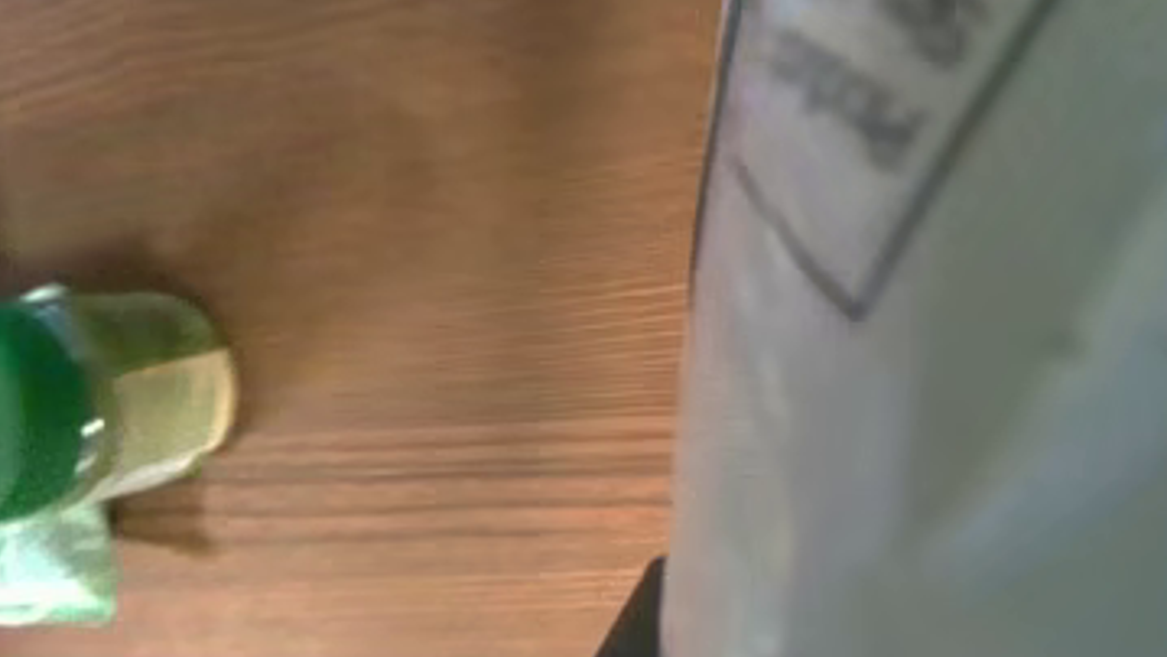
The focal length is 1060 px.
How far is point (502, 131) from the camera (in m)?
0.350
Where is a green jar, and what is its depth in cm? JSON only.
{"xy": [50, 398], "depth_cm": 31.8}
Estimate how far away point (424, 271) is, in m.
0.357
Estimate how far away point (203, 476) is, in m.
0.382
